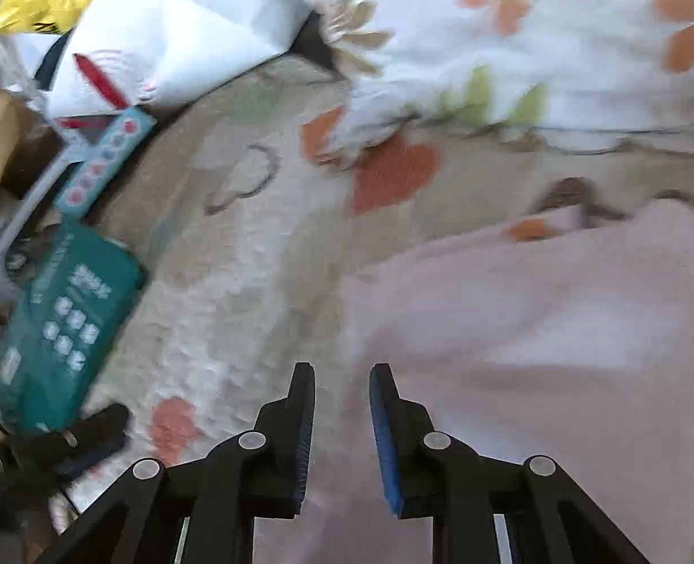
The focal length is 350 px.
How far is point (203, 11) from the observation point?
1.206 feet

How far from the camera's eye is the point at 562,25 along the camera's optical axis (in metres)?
0.169

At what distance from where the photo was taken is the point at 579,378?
15.2cm

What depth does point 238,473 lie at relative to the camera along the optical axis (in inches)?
2.54

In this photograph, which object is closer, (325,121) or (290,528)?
(290,528)

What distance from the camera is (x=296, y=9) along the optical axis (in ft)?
1.425

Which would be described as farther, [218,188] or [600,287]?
[218,188]

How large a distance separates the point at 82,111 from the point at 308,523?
0.661m

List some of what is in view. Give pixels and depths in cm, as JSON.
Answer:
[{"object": "pillow", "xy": [514, 32], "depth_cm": 19.4}, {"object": "garment", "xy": [542, 334], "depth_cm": 17.3}]

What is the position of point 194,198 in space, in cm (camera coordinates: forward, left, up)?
(43.5, 20.7, 11.4)

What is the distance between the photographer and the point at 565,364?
159mm

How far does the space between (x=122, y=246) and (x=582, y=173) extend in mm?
491

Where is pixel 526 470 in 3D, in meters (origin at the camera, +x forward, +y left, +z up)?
(0.064, -0.041, -0.043)

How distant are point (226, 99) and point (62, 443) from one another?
543 millimetres

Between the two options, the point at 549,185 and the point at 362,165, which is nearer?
the point at 549,185

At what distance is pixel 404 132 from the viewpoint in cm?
32.0

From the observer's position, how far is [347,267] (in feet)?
0.907

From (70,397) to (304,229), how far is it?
352 millimetres
